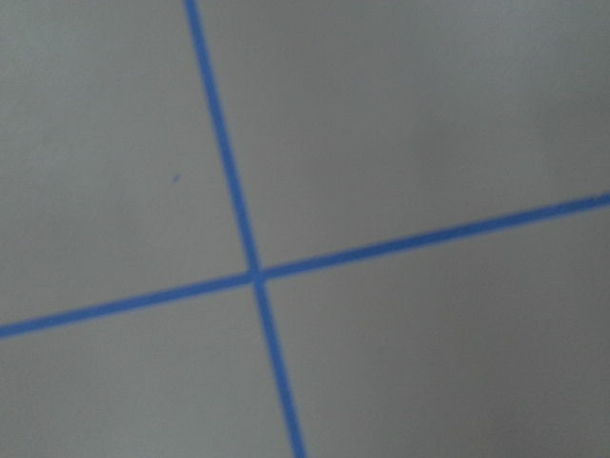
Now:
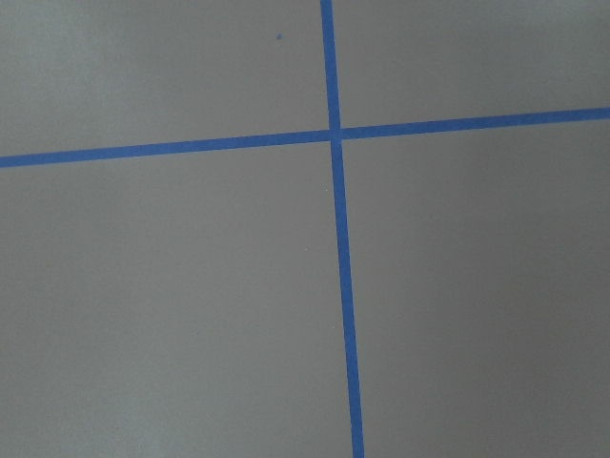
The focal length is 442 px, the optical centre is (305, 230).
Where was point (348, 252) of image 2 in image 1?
[293, 405]
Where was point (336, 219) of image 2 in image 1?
[275, 369]
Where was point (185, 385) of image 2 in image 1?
out of view
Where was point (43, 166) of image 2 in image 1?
out of view
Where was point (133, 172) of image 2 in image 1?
[40, 346]
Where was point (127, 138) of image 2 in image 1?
[28, 310]
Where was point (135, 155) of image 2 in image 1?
[39, 327]
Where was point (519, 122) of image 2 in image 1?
[464, 231]
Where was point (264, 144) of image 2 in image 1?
[181, 295]
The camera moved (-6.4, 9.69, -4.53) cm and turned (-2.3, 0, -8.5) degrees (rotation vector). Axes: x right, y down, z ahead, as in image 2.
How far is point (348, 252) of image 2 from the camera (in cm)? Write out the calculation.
In image 1: (293, 405)
Lens distortion: small
Without the rotation = (293, 405) rotated by (2.3, 0, 8.5) degrees = (269, 381)
Disparity in y = 381 - 252 = 129 px
Pixels from centre = 381 - 230 = 151 px
Depth = (focal length * move down - pixels from centre * move ahead) / disparity = (442 * 9.69 - 151 * (-4.53)) / 129 = (4282.98 - (-684.03)) / 129 = 4967.01 / 129 = 38.5 cm
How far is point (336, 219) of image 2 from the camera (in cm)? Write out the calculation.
In image 1: (275, 369)
Lens distortion: small
Without the rotation = (275, 369) rotated by (2.3, 0, 8.5) degrees = (257, 344)
Disparity in y = 344 - 219 = 125 px
Pixels from centre = 344 - 230 = 114 px
Depth = (focal length * move down - pixels from centre * move ahead) / disparity = (442 * 9.69 - 114 * (-4.53)) / 125 = (4282.98 - (-516.42)) / 125 = 4799.4 / 125 = 38.4 cm
